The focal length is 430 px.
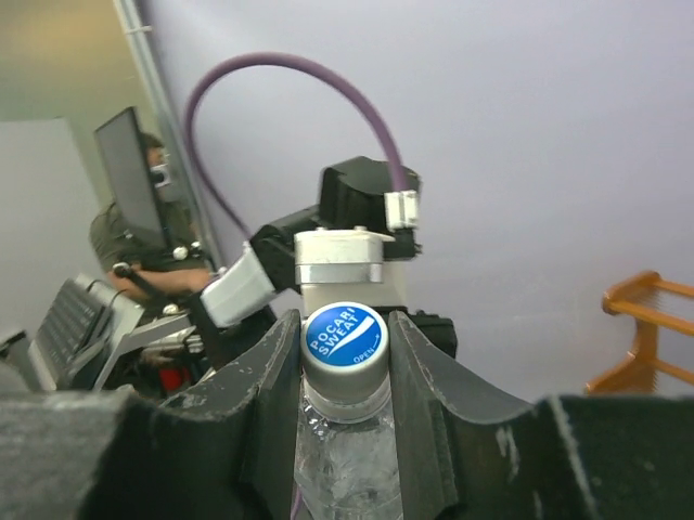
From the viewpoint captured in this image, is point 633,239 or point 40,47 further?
point 40,47

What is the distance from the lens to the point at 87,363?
58.8cm

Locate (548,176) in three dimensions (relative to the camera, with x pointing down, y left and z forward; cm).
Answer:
(-13.6, -30.2, 64.8)

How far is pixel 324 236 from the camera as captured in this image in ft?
0.66

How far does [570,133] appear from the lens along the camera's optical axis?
0.62 m

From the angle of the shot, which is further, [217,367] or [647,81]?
[647,81]

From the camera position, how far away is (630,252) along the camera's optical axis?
26.05 inches

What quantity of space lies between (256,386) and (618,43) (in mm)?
696

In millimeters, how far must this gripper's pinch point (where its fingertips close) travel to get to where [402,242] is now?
71

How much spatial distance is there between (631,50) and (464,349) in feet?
1.72

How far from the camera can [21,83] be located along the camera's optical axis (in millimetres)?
2173

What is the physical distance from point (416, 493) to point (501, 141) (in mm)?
645

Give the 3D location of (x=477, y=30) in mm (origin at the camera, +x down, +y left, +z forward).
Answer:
(-333, -180, 600)

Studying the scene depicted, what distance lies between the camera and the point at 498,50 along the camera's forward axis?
0.60 meters

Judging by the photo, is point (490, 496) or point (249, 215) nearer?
point (490, 496)

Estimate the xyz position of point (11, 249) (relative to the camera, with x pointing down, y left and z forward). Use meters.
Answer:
(-0.071, 1.605, 1.982)

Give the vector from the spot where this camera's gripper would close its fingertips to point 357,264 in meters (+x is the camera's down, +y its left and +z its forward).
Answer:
(-0.019, -0.005, 0.047)

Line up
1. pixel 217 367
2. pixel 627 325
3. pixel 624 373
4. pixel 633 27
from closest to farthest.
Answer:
pixel 217 367, pixel 633 27, pixel 624 373, pixel 627 325

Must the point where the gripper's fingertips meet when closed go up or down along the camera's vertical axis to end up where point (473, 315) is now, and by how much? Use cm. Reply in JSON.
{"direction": "down", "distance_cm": 7.2}

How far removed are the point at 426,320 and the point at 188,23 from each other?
0.69 m

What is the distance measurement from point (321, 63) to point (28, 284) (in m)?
2.10

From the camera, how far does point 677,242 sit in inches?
25.26

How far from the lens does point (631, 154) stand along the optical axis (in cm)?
61.2

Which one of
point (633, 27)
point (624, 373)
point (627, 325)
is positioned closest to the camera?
point (633, 27)

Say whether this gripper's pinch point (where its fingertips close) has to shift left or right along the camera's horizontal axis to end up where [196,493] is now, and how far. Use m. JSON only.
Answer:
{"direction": "left", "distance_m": 0.017}

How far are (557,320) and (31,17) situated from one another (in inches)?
103.56

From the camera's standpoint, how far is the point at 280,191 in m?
0.75
